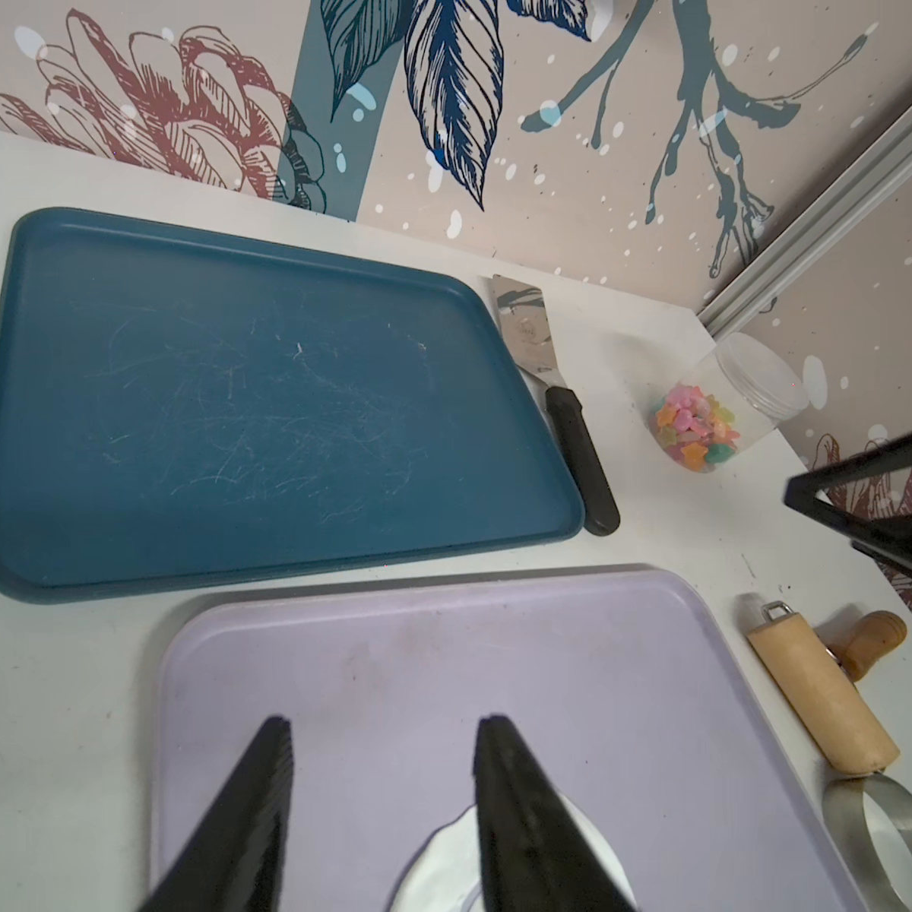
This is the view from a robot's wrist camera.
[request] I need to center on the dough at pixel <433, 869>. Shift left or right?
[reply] right
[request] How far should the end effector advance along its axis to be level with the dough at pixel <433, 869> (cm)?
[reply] 6.2 centimeters
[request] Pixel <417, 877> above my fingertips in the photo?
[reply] no
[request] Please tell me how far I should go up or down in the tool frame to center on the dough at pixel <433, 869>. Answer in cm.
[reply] 17.4 centimeters down
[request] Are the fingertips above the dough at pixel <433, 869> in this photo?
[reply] yes
